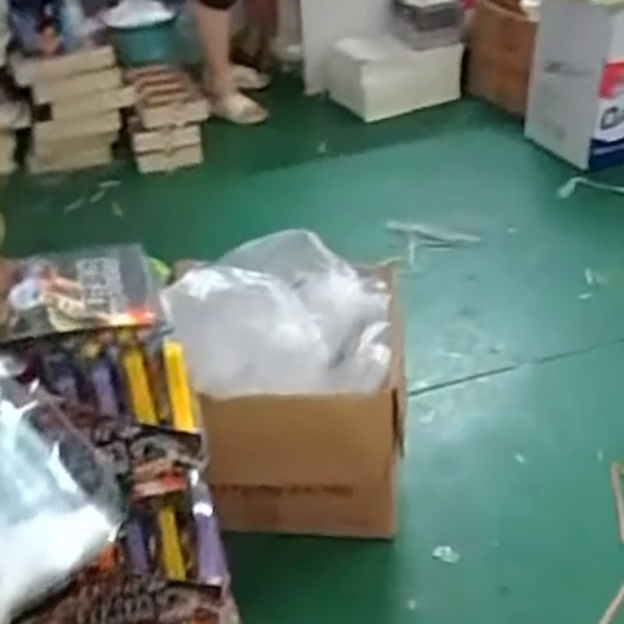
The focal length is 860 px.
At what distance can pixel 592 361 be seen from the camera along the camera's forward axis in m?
1.644

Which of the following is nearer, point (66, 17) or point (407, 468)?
point (407, 468)

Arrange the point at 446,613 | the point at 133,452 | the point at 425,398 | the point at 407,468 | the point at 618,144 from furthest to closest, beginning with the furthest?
the point at 618,144
the point at 425,398
the point at 407,468
the point at 446,613
the point at 133,452

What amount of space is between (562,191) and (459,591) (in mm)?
1250

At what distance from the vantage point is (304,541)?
1341 mm

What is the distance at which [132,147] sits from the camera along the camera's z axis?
2370 millimetres

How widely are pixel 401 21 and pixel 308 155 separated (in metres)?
0.479

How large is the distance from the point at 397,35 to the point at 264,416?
5.505 ft

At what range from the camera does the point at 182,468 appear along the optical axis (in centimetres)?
90.2

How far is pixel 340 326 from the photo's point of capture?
1232 mm

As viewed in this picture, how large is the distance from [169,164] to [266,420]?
4.568 ft

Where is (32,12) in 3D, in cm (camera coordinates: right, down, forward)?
(-69.6, -74.8, 211.2)

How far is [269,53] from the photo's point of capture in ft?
9.275

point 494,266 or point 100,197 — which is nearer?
point 494,266

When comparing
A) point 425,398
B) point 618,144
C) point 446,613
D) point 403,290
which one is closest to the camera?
point 446,613

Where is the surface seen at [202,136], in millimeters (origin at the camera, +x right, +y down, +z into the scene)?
(-310, -495, 2404)

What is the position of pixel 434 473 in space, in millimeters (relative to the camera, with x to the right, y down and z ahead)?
(196, 258, 1386)

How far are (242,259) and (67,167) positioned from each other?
126.6cm

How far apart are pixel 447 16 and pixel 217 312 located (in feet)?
5.561

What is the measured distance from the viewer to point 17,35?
7.124 ft

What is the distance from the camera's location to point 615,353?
1.654 meters

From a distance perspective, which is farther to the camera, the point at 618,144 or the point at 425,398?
the point at 618,144

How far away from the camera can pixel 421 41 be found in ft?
8.303
